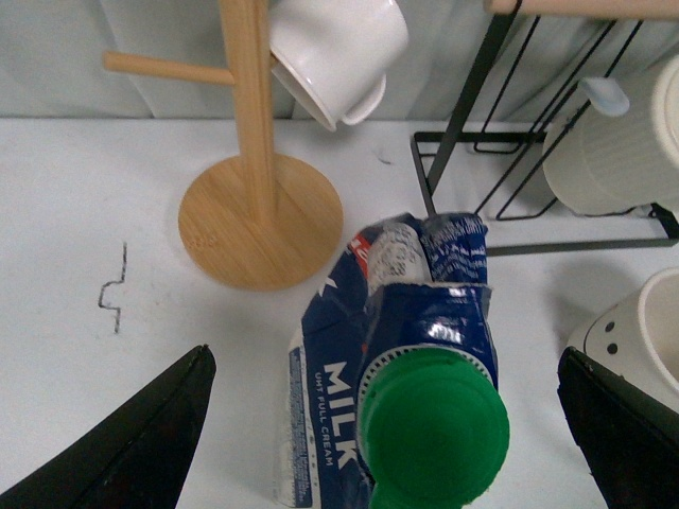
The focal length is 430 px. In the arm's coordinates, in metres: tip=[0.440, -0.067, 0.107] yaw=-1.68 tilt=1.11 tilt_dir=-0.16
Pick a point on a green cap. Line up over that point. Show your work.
Green cap: pixel (434, 425)
Where the gripper would land: (376, 350)
Gap right in the picture: about 0.008 m
Gap up in the picture: about -0.020 m
Picture right, in the arm's axes = (cos(yaw), sin(yaw)) = (cos(-1.68), sin(-1.68)) = (-0.109, -0.994)
Picture up, in the arm's axes = (-sin(yaw), cos(yaw)) = (0.994, -0.109)
Move = gap right * picture right + gap up * picture up = 0.008 * (-0.109, -0.994) + (-0.020) * (0.994, -0.109) = (-0.021, -0.006) m
New position = tip + move = (0.440, -0.067) + (-0.021, -0.006) = (0.419, -0.073) m
Distance to move = sqrt((-0.021)^2 + (-0.006)^2) = 0.022 m
Lined up before the move (within 0.02 m)? 0.022 >= 0.02, so no
